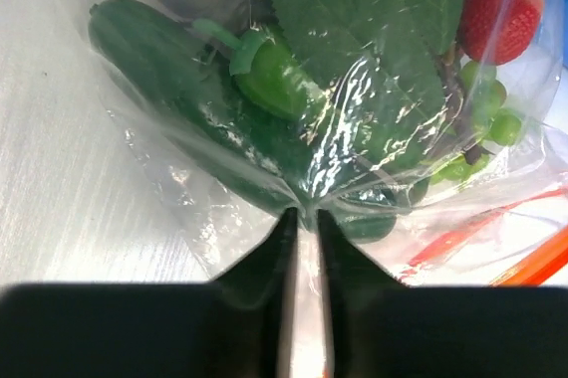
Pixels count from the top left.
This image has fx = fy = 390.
Operator: If this photo were rotated 90 degrees clockwise, would the dark green cucumber at 252,150 be below or above the thick orange zip strip at 563,247?
Robot: above
Operator: If the arm picks up objects in order from the right of the image to the left, which does it grab first, the dark green cucumber at 252,150 or the thick orange zip strip at 563,247?
Robot: the thick orange zip strip
Operator: After applying np.flipud to the image, which would appear higher, the dark green cucumber at 252,150 or the thick orange zip strip at 563,247?
Robot: the thick orange zip strip
